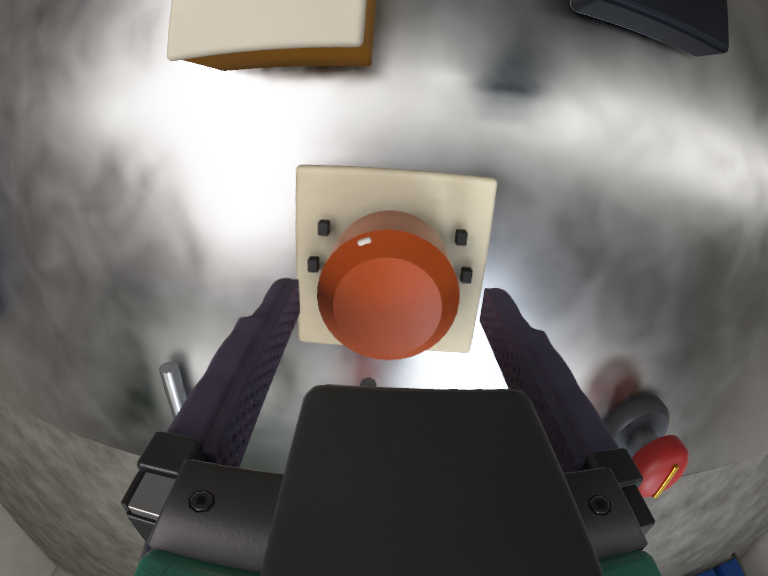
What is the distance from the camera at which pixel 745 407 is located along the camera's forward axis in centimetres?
26.9

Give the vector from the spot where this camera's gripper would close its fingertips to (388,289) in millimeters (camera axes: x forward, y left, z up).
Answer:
(-6, 1, 5)

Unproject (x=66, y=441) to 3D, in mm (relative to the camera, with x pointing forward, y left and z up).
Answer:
(1747, 2056, -994)

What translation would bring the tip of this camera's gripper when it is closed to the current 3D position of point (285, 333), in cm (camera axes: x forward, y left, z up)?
(-2.8, 4.0, -1.2)

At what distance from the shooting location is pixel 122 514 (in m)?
2.03

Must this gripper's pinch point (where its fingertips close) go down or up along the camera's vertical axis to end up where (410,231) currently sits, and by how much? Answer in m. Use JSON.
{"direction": "up", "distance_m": 0.030}

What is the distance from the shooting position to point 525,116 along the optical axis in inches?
7.36

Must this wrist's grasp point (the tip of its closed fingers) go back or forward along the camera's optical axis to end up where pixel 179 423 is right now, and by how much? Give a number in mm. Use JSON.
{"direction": "back", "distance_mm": 90}

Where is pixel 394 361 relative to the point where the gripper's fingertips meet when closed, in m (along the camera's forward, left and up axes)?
(0.082, -0.004, -0.043)

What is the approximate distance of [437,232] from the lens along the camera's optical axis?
0.21 meters

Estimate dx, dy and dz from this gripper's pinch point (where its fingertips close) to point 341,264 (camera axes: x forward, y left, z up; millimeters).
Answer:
(-5, 21, 16)

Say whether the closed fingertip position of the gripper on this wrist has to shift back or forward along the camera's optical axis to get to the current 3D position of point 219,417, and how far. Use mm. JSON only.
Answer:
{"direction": "back", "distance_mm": 85}

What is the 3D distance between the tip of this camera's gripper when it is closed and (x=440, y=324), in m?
0.03

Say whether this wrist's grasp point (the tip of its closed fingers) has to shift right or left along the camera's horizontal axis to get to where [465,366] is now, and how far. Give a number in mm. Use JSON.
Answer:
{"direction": "right", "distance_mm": 51}

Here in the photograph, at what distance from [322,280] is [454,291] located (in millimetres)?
59

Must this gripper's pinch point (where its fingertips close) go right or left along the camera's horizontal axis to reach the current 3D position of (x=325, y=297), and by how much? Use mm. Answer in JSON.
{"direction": "left", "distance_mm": 29}

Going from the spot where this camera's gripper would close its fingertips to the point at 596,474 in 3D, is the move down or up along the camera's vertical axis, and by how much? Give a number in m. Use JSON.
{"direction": "down", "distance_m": 0.030}

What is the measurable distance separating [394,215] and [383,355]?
6.9cm

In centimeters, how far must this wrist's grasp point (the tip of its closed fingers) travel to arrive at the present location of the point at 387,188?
6.6

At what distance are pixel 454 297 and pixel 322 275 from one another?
6.0cm
